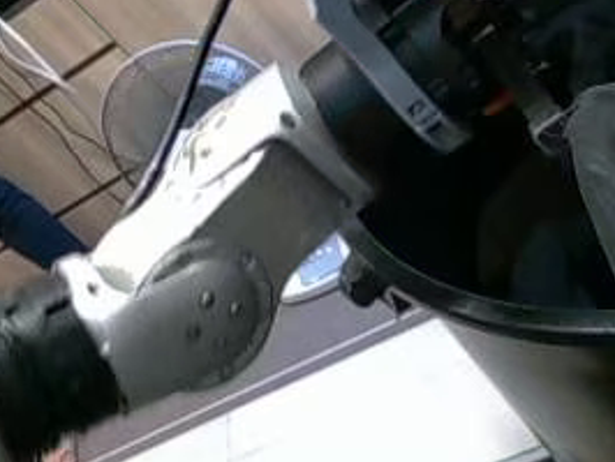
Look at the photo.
Find the depth of the surface at <482, 324>.
Answer: 301 millimetres
Along the viewing direction, how far away is the surface at <230, 338>?
Answer: 304 millimetres
what is the distance from camera to the surface at <488, 435> minus the distance to the surface at <262, 100>
Answer: 762 millimetres
How far into the scene is the surface at <239, 250>, counting from the camera?
Answer: 303 millimetres
